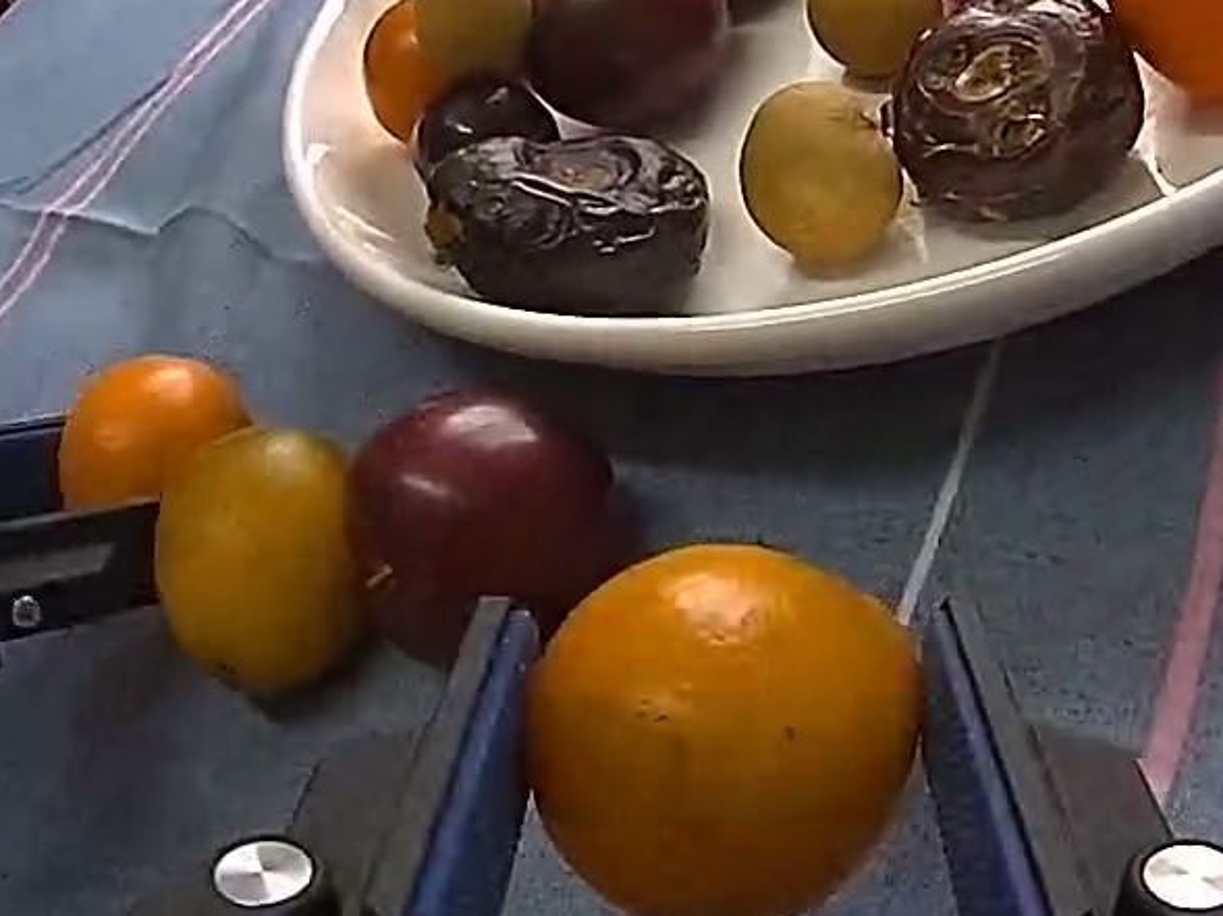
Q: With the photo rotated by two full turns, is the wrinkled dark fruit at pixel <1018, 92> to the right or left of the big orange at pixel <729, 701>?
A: right
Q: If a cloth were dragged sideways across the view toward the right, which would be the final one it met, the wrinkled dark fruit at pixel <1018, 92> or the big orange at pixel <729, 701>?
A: the wrinkled dark fruit
